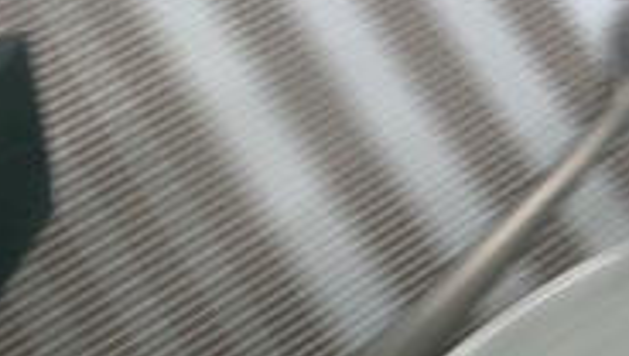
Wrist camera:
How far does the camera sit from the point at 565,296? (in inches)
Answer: 3.6 in.
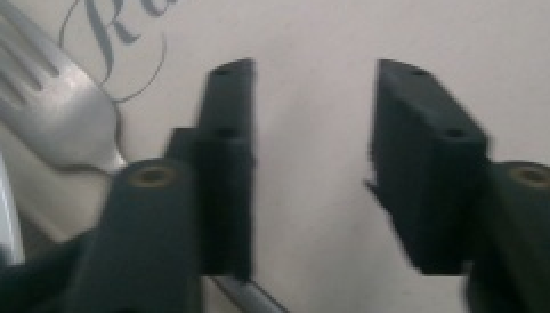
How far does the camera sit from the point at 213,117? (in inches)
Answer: 3.5 in.
